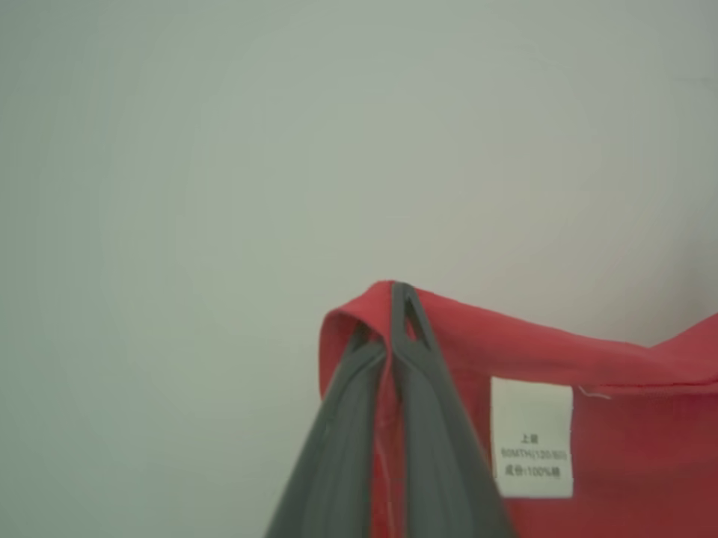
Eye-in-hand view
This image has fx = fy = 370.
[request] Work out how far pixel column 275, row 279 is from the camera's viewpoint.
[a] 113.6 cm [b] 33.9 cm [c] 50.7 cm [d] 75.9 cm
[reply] b
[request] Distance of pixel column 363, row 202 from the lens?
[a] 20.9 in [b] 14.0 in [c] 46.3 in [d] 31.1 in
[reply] b
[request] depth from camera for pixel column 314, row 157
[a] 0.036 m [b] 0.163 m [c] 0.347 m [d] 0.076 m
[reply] c
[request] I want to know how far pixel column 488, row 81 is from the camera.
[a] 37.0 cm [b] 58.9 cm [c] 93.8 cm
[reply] a
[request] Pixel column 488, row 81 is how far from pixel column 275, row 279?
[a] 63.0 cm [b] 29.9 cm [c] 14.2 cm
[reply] b
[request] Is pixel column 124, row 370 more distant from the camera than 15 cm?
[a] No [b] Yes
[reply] b
